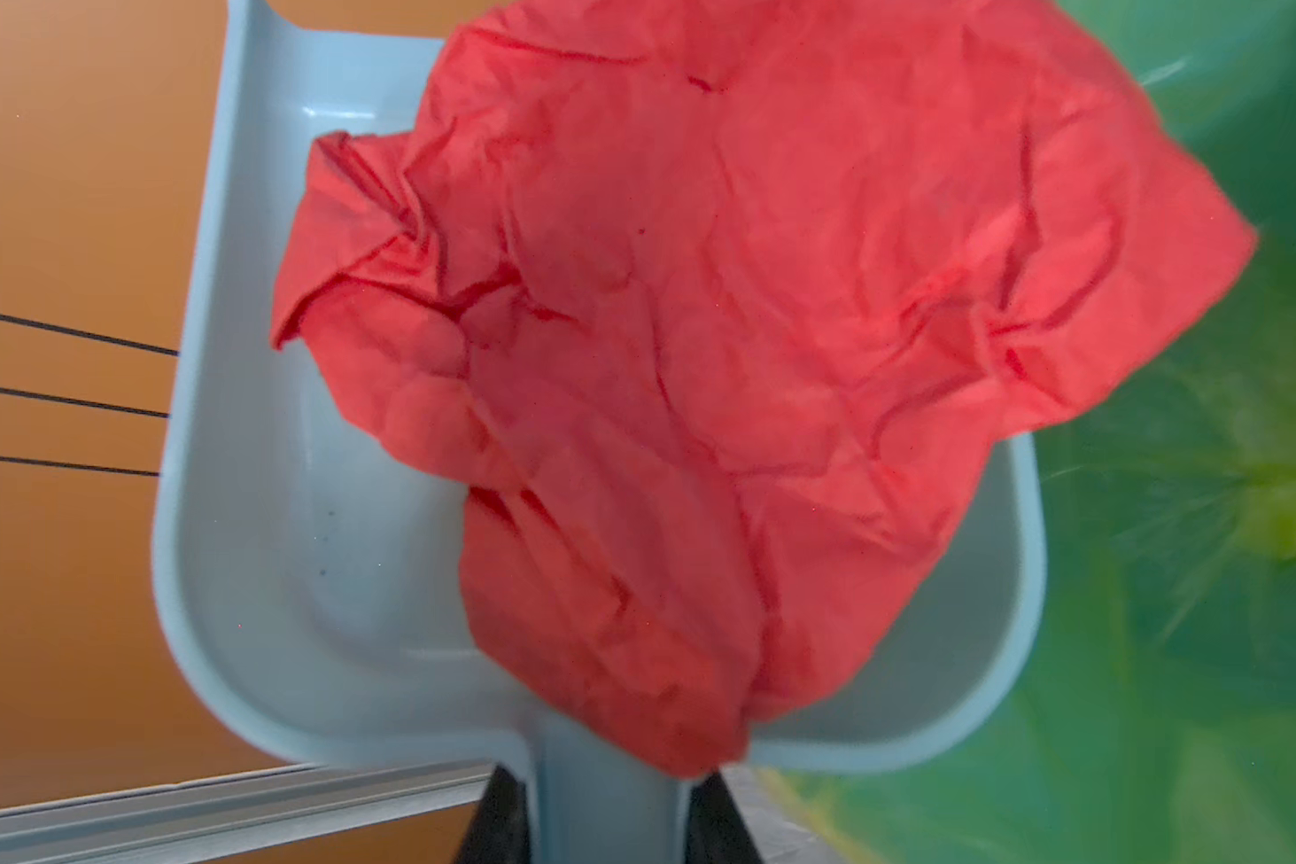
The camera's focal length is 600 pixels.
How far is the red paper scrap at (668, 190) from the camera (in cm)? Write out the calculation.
Actual span: about 9.7 cm
Endpoints: (517, 1), (949, 542)
Span in the image = sqrt((949 - 517)^2 + (542 - 1)^2) = 692 px
Depth = focal length * actual span / span in the image = 600 * 9.7 / 692 = 8.4 cm
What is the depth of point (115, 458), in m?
0.29
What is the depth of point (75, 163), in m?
0.22
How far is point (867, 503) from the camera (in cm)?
7.4
